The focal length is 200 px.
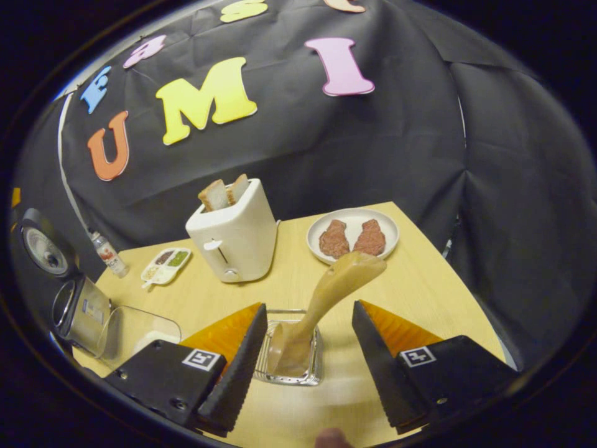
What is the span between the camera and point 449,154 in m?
0.546

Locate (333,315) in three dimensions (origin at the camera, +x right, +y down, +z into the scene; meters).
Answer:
(0.051, 0.152, 0.262)

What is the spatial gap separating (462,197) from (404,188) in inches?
12.08

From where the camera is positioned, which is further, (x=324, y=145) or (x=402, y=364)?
(x=324, y=145)

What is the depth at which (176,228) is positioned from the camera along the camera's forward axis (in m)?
0.679

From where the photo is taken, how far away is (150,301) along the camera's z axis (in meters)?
0.353

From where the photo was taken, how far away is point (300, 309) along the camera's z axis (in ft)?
0.954

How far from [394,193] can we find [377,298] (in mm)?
489

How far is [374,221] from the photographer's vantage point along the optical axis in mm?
439

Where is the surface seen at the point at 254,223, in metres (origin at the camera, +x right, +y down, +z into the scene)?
(-0.080, -0.001, 0.355)

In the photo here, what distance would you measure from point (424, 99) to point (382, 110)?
19.7cm

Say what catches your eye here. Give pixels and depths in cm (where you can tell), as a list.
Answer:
- small bottle (107, 254)
- cooker (76, 308)
- clear holder (315, 367)
- plate (380, 218): 43.2 cm
- white toaster (234, 230): 31.6 cm
- wooden spoon (334, 289)

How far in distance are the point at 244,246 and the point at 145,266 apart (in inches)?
17.88

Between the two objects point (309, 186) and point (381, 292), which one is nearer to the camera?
point (381, 292)

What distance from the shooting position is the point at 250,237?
34.1cm

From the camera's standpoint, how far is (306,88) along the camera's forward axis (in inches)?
18.70

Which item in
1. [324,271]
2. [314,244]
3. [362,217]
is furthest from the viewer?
[362,217]

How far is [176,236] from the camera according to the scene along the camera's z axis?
2.286 feet
